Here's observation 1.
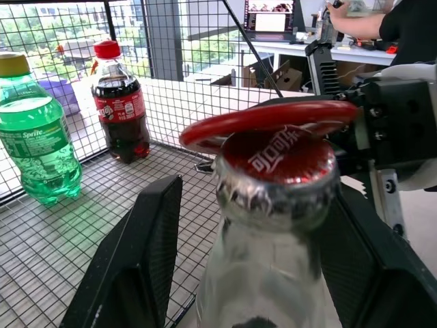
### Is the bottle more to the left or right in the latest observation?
left

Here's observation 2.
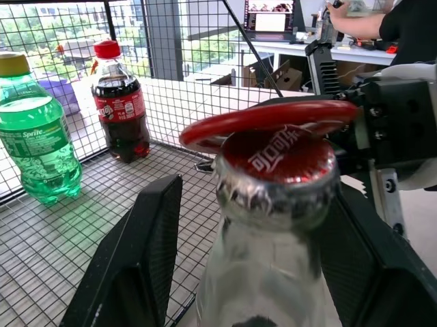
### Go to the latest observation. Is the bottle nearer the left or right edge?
left

